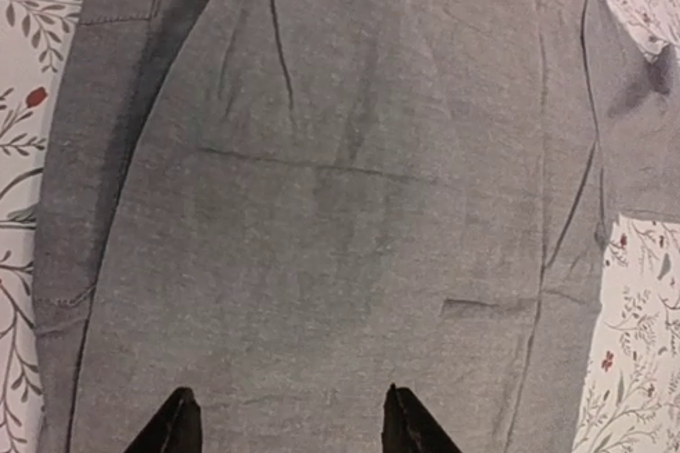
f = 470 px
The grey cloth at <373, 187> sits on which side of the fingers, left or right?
right

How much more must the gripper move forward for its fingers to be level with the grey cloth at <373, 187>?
13.4 cm

